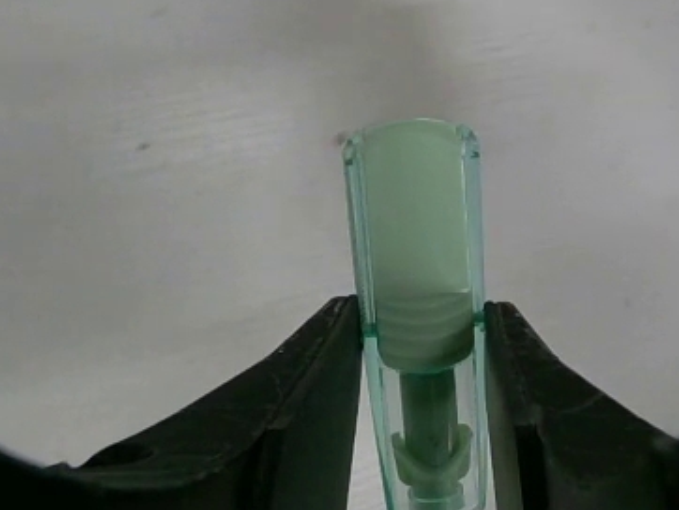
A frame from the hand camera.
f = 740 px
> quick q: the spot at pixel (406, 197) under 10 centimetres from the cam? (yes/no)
no
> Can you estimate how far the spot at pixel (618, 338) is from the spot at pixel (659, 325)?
about 2.3 centimetres
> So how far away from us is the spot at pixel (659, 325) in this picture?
about 31.4 centimetres
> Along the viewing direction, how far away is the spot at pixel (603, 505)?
about 4.4 centimetres
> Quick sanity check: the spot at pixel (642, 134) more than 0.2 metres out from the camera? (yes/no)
yes
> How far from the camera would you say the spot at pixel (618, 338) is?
about 30.8 centimetres
